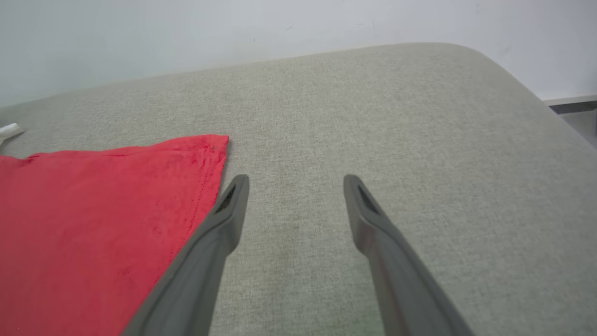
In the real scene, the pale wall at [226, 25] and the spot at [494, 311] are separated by 52.3 centimetres, point to point.
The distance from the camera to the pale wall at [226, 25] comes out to 43.5 centimetres.
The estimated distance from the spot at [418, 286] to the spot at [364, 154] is 14.7 centimetres.
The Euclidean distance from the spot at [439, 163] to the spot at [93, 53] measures 62.6 centimetres.
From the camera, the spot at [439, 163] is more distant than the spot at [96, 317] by 5.5 centimetres.
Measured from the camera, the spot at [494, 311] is 13.0 centimetres away.
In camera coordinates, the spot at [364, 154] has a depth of 19.9 centimetres.
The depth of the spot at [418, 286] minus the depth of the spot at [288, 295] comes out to -7.9 centimetres.
